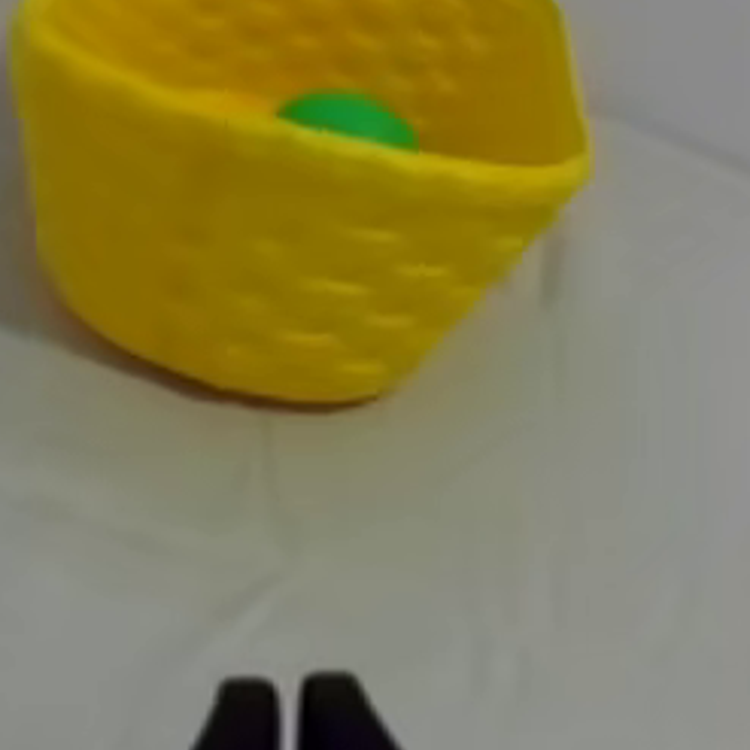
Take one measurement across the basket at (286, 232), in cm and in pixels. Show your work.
True span ~ 18.0 cm
Edges: (28, 165), (587, 165)
Span in pixels = 587 - 28 = 559 px
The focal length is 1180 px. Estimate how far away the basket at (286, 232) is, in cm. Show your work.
Depth = focal length * true span / span in pixels = 1180 * 18.0 / 559 = 38.0 cm
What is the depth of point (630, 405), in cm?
47.6
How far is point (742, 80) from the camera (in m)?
0.633
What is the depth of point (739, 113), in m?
0.647
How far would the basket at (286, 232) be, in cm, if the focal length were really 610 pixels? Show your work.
Depth = focal length * true span / span in pixels = 610 * 18.0 / 559 = 19.6 cm
